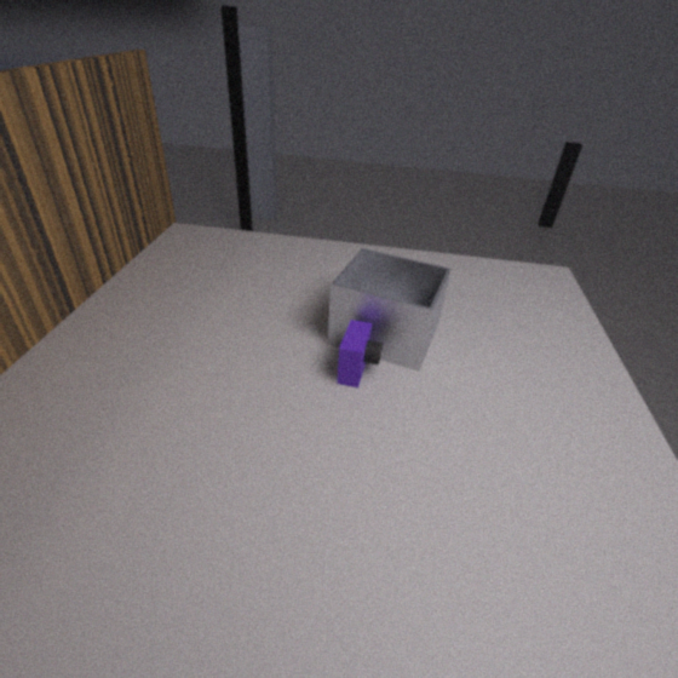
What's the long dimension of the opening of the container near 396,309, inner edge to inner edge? Approx. 0.17 meters.
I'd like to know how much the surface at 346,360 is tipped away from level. Approx. 90°.
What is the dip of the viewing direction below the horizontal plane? Approx. 38°.
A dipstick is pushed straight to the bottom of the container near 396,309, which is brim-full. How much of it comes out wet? Approx. 0.13 meters.
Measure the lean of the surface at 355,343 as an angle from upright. Approx. 90°.
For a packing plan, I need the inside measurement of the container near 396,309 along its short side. Approx. 0.15 meters.
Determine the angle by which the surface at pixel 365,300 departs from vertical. Approx. 1°.
